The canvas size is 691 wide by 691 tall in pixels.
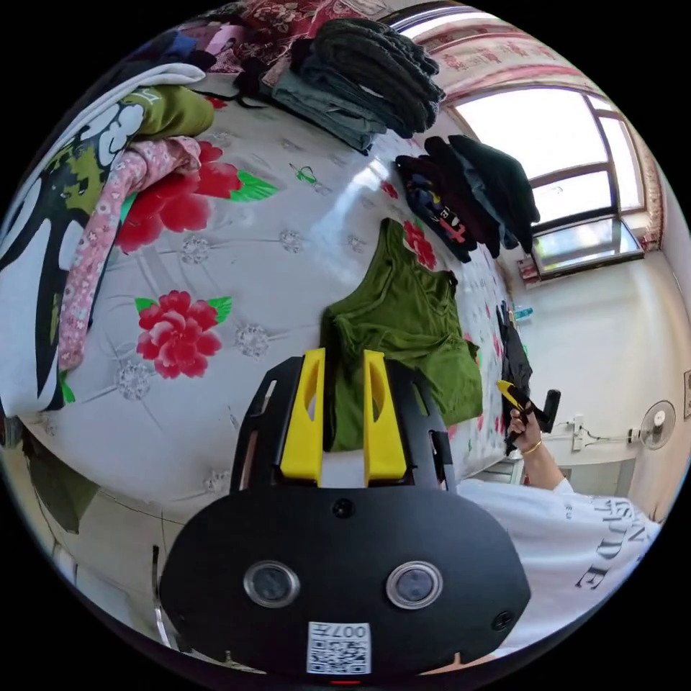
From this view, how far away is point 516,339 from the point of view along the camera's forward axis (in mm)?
1251

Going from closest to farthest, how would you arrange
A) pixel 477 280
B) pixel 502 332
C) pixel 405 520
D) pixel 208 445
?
pixel 405 520
pixel 208 445
pixel 477 280
pixel 502 332

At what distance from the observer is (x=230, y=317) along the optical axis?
0.639 ft

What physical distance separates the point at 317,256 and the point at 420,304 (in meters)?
0.25

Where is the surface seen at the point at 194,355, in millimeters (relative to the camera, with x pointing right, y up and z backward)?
(-149, -5, -166)

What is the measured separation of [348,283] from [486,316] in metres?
0.93

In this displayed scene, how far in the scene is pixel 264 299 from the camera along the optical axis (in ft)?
0.73

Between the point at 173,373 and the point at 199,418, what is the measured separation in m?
0.05

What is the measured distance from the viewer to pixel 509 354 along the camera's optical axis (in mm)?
1096

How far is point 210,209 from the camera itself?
0.18 meters

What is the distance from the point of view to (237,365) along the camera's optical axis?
193 millimetres

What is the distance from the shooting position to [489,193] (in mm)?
360

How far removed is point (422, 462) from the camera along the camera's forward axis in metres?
0.06

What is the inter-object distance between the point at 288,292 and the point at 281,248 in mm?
64

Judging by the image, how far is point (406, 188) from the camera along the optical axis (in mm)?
537

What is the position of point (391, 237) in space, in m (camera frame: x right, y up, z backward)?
(0.097, 0.247, -0.398)

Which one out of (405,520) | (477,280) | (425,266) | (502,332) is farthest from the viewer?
(502,332)

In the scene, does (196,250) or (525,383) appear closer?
(196,250)

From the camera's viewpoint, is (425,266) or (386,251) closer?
(386,251)

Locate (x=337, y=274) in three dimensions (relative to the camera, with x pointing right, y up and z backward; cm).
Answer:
(-1.5, 11.7, -29.9)

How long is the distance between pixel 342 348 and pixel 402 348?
133mm

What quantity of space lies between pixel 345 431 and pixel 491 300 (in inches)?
51.99
